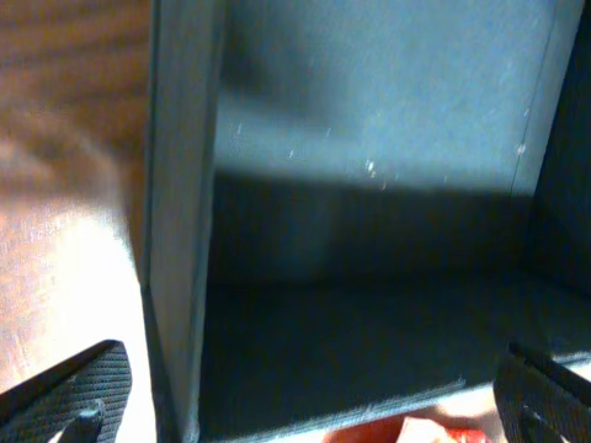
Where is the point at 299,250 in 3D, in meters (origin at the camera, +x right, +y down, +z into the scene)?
(0.002, 0.012, 0.165)

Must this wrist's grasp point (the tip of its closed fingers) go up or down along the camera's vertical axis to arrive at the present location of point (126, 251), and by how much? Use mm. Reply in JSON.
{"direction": "up", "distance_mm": 23}

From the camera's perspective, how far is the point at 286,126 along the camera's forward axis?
0.487 feet

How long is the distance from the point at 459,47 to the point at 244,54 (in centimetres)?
9.5

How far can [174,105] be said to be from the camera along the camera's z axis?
3.78 inches

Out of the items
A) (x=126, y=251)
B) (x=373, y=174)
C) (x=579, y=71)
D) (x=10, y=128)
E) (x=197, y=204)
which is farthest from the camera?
(x=579, y=71)

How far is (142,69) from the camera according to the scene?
0.129m

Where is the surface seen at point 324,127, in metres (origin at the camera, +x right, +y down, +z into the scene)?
(0.011, -0.036, 0.154)

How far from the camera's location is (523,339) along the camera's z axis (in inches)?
5.45

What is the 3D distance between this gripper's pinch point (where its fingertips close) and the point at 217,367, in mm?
27

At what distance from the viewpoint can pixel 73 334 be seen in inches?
5.63

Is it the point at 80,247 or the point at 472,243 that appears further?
the point at 472,243

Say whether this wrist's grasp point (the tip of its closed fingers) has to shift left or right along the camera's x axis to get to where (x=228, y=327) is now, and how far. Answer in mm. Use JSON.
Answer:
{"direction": "left", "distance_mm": 24}

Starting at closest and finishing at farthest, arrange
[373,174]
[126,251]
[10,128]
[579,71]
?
[10,128]
[126,251]
[373,174]
[579,71]

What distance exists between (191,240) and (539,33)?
0.194 m

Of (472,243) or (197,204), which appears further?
(472,243)

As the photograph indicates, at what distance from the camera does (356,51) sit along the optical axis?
0.151m

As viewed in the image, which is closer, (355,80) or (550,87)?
(355,80)

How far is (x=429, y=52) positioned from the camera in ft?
0.534

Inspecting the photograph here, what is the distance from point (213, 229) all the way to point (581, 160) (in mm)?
176

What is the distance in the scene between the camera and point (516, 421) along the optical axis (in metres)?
0.084

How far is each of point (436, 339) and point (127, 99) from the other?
0.129 m

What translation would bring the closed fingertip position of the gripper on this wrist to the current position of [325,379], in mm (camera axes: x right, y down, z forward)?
(6, 9, 12)

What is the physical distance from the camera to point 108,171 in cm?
13.3

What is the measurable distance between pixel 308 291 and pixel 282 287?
0.011m

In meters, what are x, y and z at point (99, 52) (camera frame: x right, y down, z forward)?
(-0.060, -0.052, 0.123)

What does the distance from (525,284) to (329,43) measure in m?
0.148
